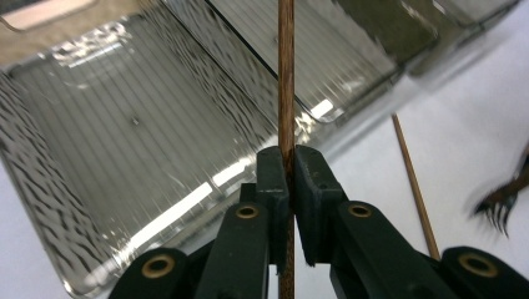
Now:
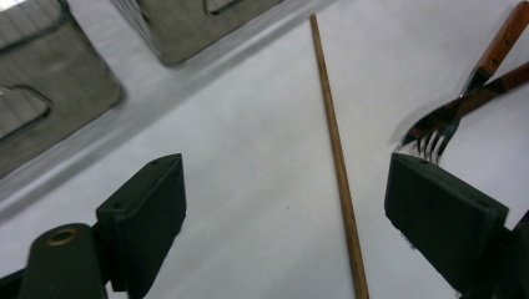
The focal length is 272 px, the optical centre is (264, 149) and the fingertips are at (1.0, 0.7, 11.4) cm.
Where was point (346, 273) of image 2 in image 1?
out of view
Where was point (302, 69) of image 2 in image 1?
[391, 155]
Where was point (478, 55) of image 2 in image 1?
[523, 142]
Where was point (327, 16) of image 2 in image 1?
[404, 115]
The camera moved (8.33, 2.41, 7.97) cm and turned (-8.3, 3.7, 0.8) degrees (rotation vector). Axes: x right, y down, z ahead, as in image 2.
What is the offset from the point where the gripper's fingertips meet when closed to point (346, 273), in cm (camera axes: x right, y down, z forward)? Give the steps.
In image 1: out of view, so can't triangulate
Depth ≈ 17.2 cm
Right of the camera = (x - centre x) · depth / focal length = (346 - 264) · 17.2 / 272 = 5.2 cm
Down from the camera = (y - centre y) · depth / focal length = (273 - 149) · 17.2 / 272 = 7.8 cm
From the fingertips = (right, down, depth) - fingertips = (5.2, 7.8, 17.2) - (1.0, 0.7, 11.4) = (4.2, 7.1, 5.8) cm
Would closing now pinch that exact spot? no
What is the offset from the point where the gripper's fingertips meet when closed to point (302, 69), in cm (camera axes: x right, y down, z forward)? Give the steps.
In image 1: (391, 155)
Lens distortion: small
Without the rotation = (391, 155) rotated by (8.3, -3.7, -0.8) degrees = (371, 114)
Disparity in x = 371 - 302 = 69 px
Pixels from centre = 371 - 264 = 107 px
Depth = (focal length · move right - pixels from centre · move ahead) / disparity = (272 · 8.33 - 107 · 7.97) / 69 = (2265.76 - 852.79) / 69 = 1412.97 / 69 = 20.5 cm
Right of the camera = (x - centre x) · depth / focal length = (302 - 264) · 20.5 / 272 = 2.9 cm
Down from the camera = (y - centre y) · depth / focal length = (69 - 149) · 20.5 / 272 = -6.0 cm
From the fingertips = (right, down, depth) - fingertips = (2.9, -6.0, 20.5) - (1.0, 0.7, 11.4) = (1.9, -6.7, 9.1) cm
Would closing now pinch that exact spot? no
